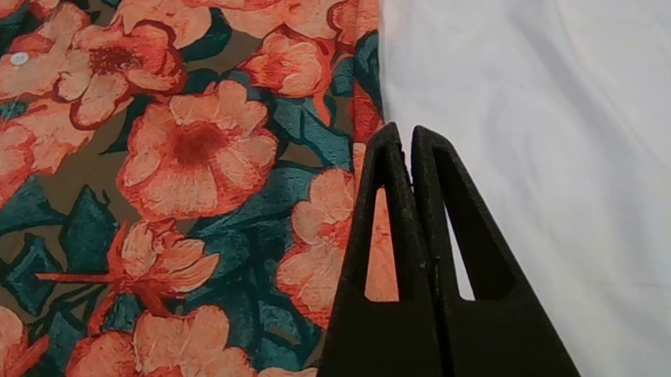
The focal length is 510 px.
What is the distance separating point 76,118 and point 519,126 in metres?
0.29

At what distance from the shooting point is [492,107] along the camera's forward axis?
314 millimetres

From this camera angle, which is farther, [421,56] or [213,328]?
[421,56]

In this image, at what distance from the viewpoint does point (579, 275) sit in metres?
0.26

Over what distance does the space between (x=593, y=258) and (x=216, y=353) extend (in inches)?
7.89

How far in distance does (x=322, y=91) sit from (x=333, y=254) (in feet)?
0.40

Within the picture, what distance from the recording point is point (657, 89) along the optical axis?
0.998 feet

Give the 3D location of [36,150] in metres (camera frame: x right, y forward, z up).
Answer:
(-0.194, 0.344, 0.025)

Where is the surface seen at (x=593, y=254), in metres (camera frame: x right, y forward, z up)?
(0.136, 0.261, -0.035)

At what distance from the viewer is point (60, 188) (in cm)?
32.7

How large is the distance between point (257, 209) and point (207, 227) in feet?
0.10

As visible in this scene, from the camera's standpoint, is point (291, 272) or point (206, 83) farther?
point (206, 83)

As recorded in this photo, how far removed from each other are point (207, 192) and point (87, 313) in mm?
90

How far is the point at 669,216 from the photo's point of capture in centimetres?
26.5

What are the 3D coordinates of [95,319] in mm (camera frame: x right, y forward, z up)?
(-128, 285, -70)

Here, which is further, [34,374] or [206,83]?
[206,83]

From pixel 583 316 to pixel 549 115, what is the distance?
123mm

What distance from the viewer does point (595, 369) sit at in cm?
23.8

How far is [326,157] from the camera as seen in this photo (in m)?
0.31

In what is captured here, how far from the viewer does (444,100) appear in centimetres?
32.3

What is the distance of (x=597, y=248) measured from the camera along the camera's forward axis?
262 mm
